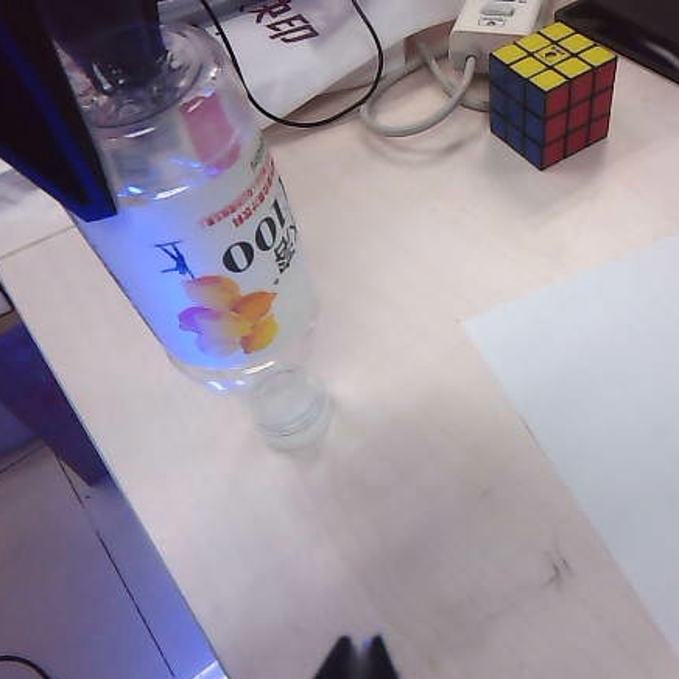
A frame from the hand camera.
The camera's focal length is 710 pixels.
In the photo, the bottle appears, relative to the coloured puzzle cube at (x=548, y=78), more to the left.
Along the image's vertical axis, the bottle is displaced from the coloured puzzle cube at (x=548, y=78) in this direction: down.
Judged by distance to the camera, the coloured puzzle cube at (x=548, y=78) versus the bottle is farther.
